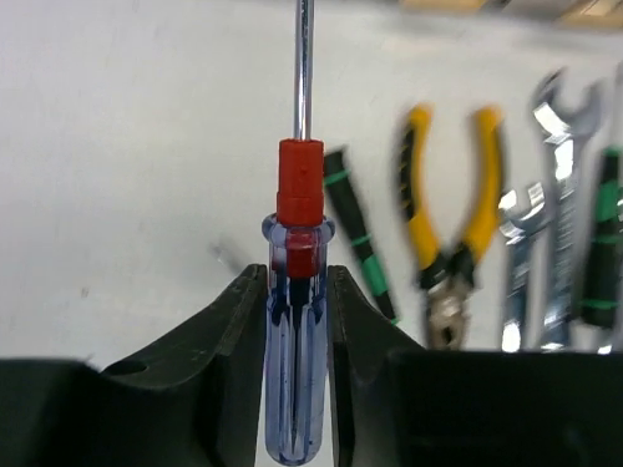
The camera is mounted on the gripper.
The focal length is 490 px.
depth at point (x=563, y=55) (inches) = 10.1
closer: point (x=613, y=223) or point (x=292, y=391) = point (x=292, y=391)
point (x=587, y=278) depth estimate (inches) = 10.2
